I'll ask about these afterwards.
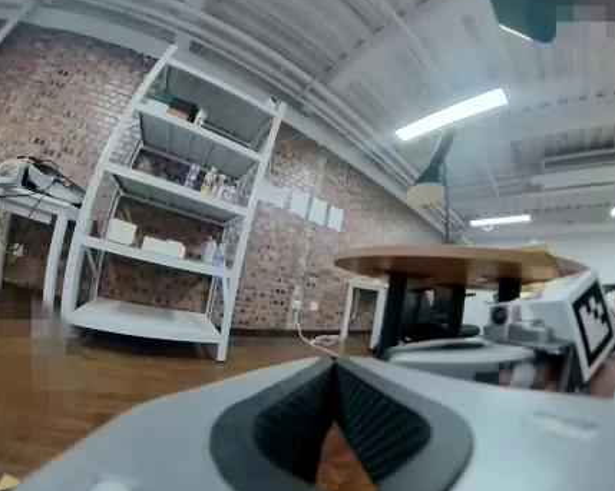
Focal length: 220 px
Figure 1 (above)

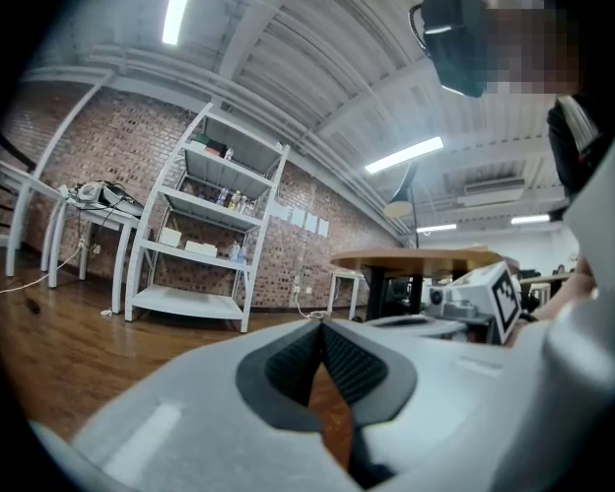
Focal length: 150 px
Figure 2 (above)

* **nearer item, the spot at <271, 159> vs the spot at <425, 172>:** spot at <271, 159>
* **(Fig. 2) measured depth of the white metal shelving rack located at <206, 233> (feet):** 5
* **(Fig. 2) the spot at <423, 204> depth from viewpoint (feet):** 10
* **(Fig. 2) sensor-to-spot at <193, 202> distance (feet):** 3
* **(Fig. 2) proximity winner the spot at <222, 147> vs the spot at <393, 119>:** spot at <222, 147>
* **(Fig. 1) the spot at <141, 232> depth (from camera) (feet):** 5
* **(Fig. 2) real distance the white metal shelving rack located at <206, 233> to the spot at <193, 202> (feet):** 2
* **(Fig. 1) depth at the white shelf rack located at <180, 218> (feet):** 5
